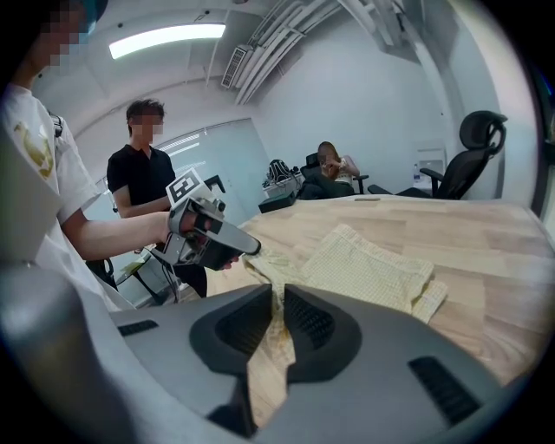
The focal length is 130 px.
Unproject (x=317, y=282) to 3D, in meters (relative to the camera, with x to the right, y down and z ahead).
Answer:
(0.085, 0.132, 0.254)

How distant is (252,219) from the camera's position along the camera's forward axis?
34.81 inches

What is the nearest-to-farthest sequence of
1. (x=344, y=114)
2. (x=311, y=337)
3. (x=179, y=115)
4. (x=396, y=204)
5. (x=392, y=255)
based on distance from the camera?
(x=311, y=337)
(x=392, y=255)
(x=396, y=204)
(x=344, y=114)
(x=179, y=115)

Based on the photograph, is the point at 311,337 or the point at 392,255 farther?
the point at 392,255

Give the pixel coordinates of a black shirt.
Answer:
(146,178)

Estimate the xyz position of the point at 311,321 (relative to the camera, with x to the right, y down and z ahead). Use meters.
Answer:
(0.021, 0.061, 0.066)

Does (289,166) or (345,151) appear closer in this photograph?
(345,151)

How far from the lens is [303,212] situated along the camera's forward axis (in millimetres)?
656

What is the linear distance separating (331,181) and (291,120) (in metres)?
1.62

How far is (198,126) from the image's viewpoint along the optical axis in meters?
1.98

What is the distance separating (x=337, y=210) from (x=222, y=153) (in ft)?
8.50

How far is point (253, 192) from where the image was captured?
2739 millimetres

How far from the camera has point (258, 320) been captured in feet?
0.26

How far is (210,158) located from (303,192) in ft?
6.82

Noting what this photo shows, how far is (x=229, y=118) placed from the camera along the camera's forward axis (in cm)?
225.7

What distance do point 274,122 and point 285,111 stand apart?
366 millimetres

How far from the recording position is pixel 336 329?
0.05 metres

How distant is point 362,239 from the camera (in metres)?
0.29
